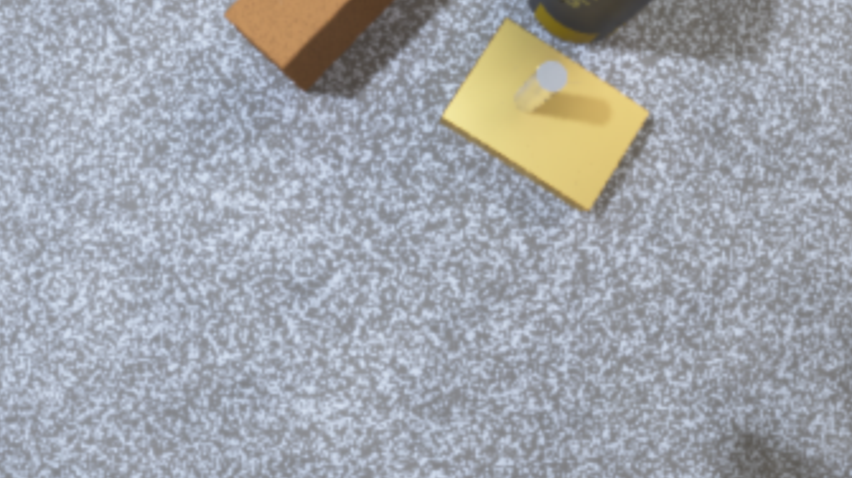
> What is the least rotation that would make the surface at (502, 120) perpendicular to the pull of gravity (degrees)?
About 1°.
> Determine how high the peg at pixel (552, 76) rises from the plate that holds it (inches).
About 2.5 in.
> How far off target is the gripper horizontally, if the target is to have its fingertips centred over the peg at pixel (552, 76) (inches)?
About 4.2 in.
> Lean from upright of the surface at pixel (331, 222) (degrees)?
About 90°.
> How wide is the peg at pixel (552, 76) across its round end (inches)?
About 0.5 in.
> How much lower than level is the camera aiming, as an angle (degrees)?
About 88°.
